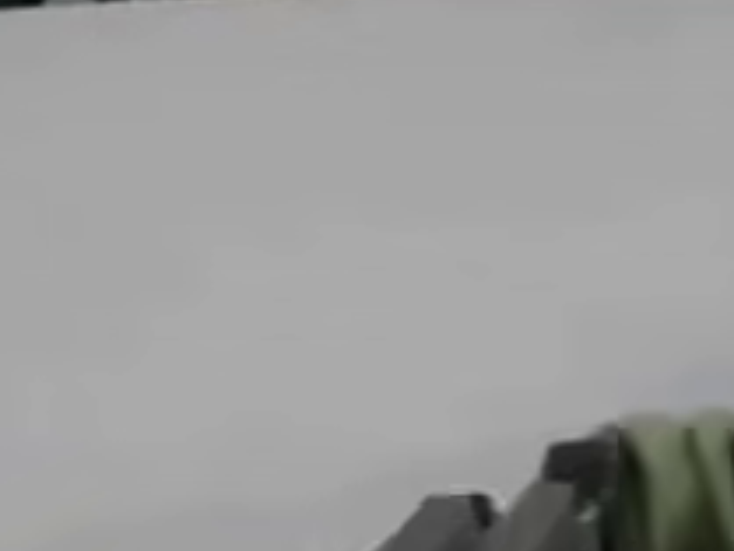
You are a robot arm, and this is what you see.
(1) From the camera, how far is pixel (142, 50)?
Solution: 0.382 metres
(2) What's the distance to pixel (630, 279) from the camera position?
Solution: 0.277 metres
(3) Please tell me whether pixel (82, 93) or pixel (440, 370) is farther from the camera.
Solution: pixel (82, 93)
